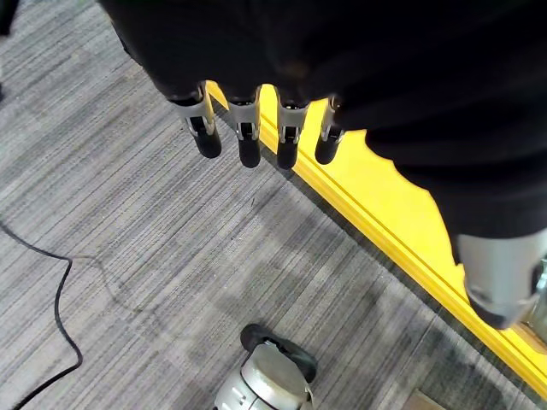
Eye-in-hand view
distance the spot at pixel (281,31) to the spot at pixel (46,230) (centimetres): 69.3
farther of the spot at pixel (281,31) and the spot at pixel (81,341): spot at pixel (81,341)
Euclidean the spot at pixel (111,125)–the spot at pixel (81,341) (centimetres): 45.9
